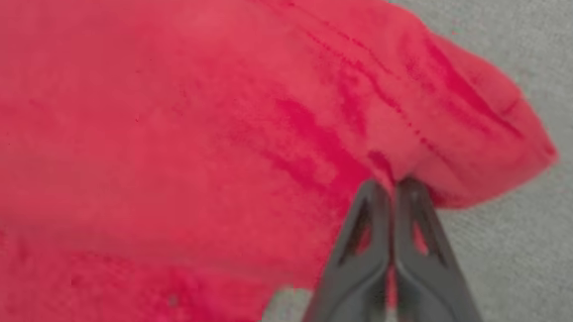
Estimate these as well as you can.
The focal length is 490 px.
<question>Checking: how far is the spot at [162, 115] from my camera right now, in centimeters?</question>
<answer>19.2 cm</answer>
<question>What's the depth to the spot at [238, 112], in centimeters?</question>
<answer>18.5 cm</answer>
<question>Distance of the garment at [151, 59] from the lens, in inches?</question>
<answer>7.7 in</answer>
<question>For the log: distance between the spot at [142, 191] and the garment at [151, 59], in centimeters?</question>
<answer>4.9 cm</answer>
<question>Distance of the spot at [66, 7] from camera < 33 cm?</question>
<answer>Yes</answer>
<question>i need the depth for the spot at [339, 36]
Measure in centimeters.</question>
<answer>17.3 cm</answer>
